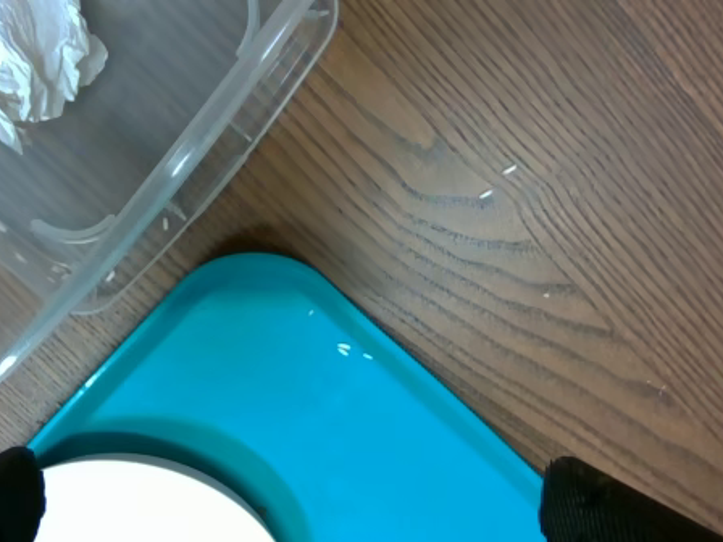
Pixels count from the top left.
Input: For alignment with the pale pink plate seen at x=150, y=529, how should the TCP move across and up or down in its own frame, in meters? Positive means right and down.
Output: (-0.077, 0.165)
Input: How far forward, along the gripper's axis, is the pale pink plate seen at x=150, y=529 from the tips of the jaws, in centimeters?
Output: 12.3
